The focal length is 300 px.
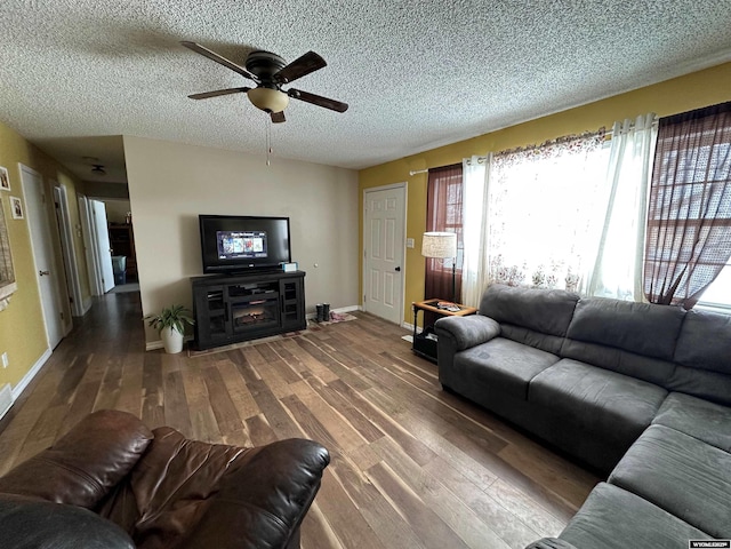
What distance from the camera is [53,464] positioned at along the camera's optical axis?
102 centimetres

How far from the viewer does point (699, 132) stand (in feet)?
6.31

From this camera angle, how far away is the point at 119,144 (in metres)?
3.52

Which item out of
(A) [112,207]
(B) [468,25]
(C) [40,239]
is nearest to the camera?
(B) [468,25]

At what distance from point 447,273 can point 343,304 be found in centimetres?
218

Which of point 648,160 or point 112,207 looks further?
point 112,207

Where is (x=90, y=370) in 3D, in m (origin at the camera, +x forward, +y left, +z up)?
(3.01, 2.80, -0.97)

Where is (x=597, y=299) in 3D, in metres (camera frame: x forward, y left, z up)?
(2.31, -1.82, -0.19)

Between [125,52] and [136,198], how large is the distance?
2.06 meters

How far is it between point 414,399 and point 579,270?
5.85 ft

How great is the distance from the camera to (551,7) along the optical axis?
141 cm

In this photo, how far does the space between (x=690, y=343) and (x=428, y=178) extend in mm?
2869

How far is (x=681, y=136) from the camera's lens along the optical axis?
1992 mm

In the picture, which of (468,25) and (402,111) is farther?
(402,111)

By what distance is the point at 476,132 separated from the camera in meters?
3.14

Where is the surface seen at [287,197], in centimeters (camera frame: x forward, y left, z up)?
(442, 117, 115)

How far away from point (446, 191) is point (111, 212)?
9.70 metres

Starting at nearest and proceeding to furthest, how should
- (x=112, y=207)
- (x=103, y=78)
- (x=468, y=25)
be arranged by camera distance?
(x=468, y=25) → (x=103, y=78) → (x=112, y=207)

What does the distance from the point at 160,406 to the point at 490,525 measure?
98.4 inches

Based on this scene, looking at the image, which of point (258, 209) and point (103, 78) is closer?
point (103, 78)

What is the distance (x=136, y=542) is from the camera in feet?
3.05

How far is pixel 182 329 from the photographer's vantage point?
11.4 feet

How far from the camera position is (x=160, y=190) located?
11.4 feet
